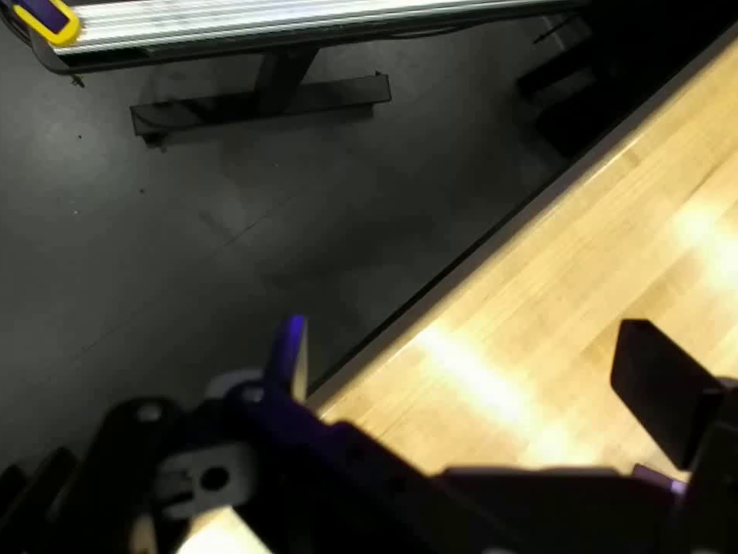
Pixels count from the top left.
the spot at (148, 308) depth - 1.28 meters.
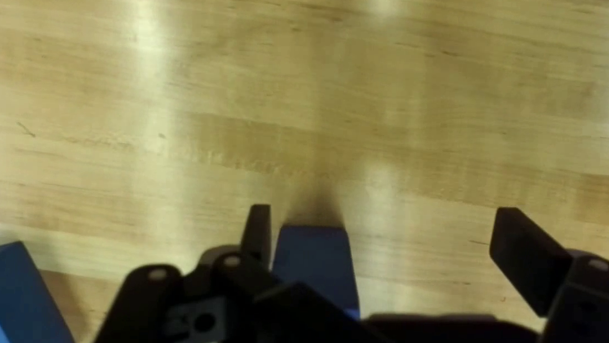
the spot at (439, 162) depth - 0.21 meters.
